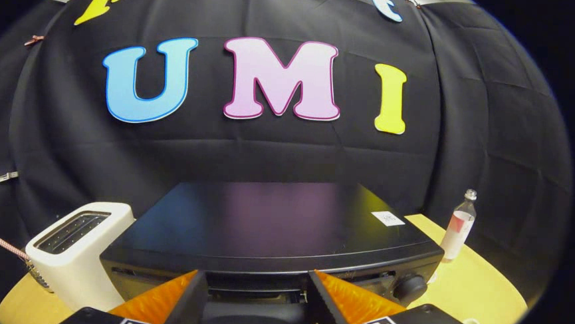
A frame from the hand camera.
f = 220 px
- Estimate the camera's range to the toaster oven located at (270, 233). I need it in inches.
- Around 7.4 in.
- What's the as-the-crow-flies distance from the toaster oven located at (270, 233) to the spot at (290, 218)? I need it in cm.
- Somewhere around 3.9 cm.
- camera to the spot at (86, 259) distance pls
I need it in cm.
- The spot at (86, 259) sits about 14.1 cm away.
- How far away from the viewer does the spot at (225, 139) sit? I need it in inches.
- That's 24.0 in.
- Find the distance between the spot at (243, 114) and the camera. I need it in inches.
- Around 24.2 in.
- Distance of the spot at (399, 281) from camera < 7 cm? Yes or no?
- no
